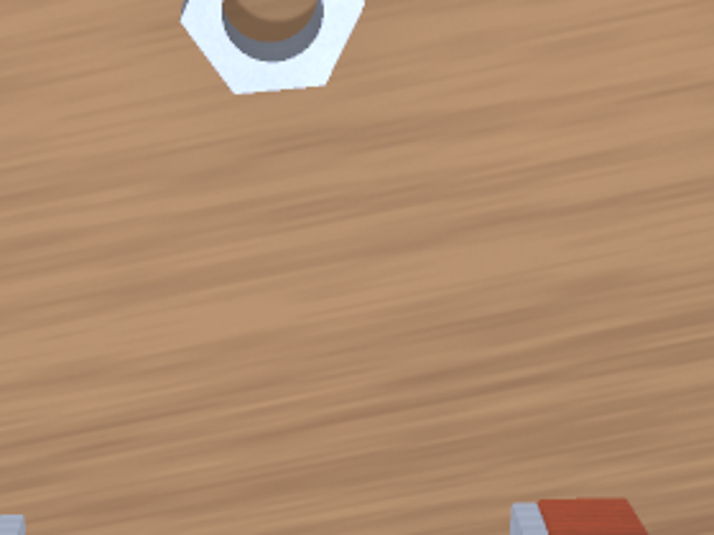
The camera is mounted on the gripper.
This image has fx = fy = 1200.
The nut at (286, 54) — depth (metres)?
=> 0.196 metres.
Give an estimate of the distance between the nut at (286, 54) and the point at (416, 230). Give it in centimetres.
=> 4.5 centimetres.
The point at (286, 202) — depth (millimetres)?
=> 217 millimetres.
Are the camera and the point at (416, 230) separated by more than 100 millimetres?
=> Yep.
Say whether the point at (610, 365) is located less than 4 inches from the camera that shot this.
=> Nope.
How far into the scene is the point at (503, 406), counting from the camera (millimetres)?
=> 240 millimetres.
